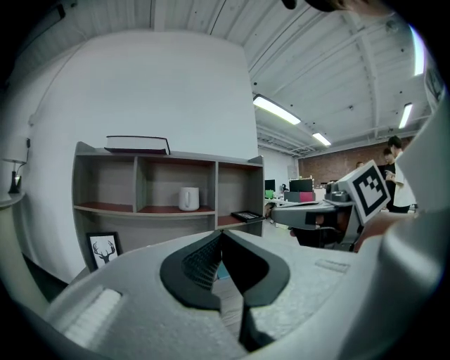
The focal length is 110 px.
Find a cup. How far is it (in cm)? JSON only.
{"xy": [188, 198], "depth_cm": 38.8}
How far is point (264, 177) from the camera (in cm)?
52.0
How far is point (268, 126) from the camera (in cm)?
275.1
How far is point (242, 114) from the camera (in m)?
0.659
